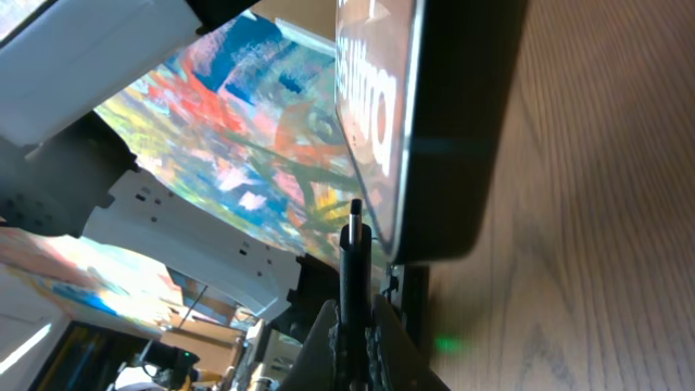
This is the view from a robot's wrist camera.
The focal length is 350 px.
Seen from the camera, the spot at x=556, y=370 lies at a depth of 9.2 inches.
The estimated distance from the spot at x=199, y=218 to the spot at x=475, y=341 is 11.1 inches.
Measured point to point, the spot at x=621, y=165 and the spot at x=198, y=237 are 13.5 inches apart.
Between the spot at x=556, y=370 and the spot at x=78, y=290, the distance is 163.2 inches.
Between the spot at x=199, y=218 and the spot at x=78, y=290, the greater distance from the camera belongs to the spot at x=78, y=290.
